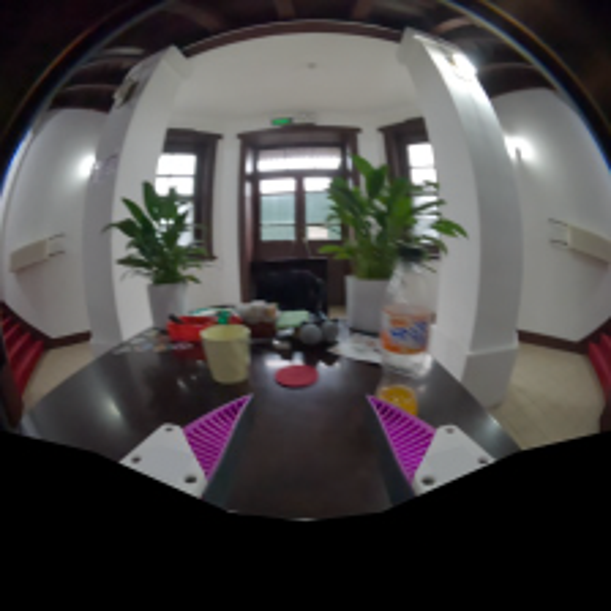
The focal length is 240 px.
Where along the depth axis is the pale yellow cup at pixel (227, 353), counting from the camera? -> 14.5in.
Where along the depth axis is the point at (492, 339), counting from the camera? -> 34.4in.
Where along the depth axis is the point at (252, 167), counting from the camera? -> 122.9in.
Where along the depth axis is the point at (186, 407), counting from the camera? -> 12.1in.
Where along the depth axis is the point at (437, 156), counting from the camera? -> 35.8in.
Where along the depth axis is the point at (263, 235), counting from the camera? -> 139.4in.
